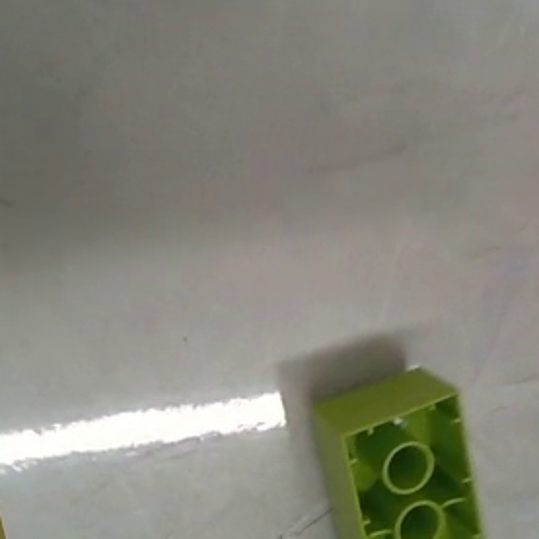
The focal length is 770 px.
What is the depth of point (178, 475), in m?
0.183
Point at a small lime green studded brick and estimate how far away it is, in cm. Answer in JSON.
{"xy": [394, 452], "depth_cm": 17.8}
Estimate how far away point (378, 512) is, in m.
0.188
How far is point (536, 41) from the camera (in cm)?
19.9
